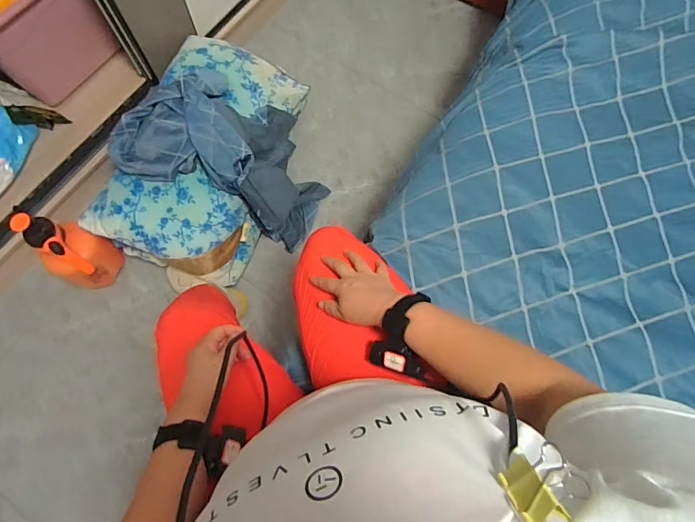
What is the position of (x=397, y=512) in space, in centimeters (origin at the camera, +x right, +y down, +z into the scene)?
(2.6, 13.7, 24.1)

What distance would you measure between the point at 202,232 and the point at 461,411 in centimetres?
90.6

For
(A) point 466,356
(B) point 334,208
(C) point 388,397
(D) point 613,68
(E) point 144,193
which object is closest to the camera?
(C) point 388,397

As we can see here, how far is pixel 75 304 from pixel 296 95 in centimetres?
89.8

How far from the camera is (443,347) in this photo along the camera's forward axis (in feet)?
1.615

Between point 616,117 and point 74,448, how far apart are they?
1.491m

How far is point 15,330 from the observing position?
1.208 m

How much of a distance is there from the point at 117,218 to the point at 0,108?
1.643 ft

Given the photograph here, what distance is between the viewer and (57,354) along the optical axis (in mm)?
1182

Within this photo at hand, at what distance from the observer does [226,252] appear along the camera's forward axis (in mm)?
1127

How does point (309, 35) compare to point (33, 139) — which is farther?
point (309, 35)

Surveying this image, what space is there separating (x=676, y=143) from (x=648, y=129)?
62mm

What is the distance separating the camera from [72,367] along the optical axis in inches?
46.14

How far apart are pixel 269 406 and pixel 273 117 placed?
882mm

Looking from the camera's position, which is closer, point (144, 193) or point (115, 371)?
point (144, 193)

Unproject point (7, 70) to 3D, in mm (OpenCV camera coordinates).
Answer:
(-908, -509, 1088)

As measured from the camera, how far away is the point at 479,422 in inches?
11.43

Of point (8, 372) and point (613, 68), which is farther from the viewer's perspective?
point (8, 372)

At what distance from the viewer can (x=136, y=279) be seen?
126.1 centimetres

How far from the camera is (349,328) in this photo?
62.6 cm

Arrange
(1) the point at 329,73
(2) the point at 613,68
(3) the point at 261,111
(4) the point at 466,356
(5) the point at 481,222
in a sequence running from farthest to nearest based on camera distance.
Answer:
(1) the point at 329,73, (3) the point at 261,111, (2) the point at 613,68, (5) the point at 481,222, (4) the point at 466,356

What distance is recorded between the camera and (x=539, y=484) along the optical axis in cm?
22.7

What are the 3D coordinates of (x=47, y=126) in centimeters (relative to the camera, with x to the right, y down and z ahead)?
(-88.8, -39.8, 121.7)
